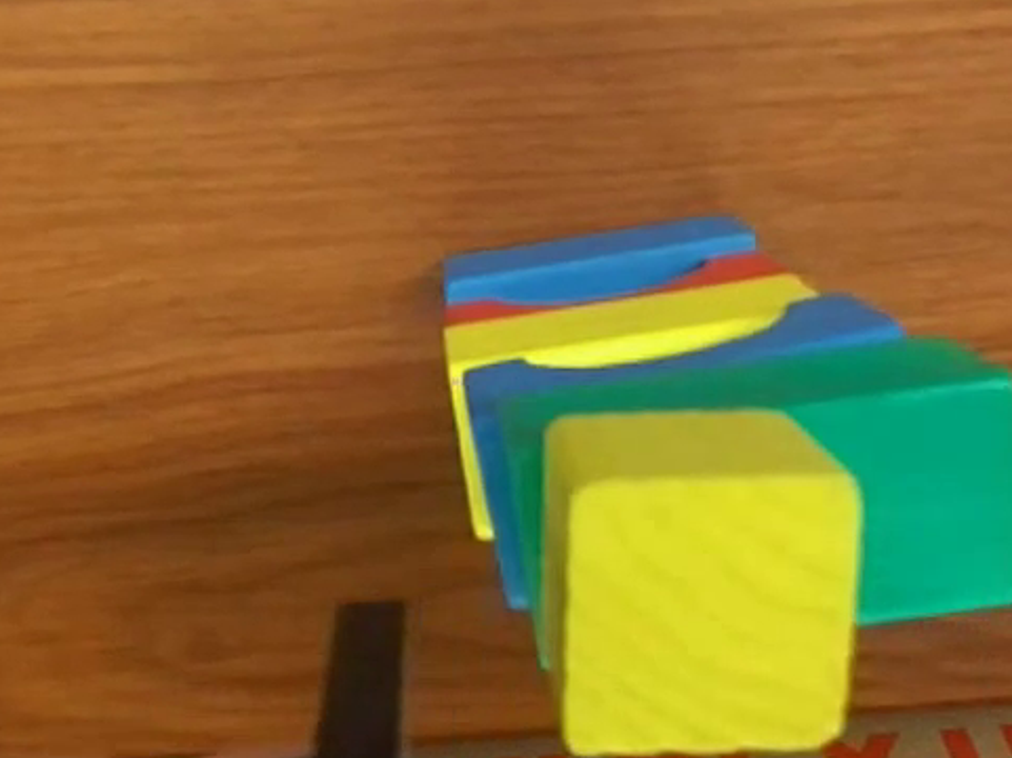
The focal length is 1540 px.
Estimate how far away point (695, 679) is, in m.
0.162
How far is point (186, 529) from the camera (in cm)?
33.7
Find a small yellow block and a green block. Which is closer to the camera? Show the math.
Small yellow block: pixel (712, 609), depth ≈ 15.9 cm
Green block: pixel (945, 504), depth ≈ 18.2 cm
Comparison: 15.9 < 18.2
Answer: small yellow block
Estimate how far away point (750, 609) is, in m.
0.159
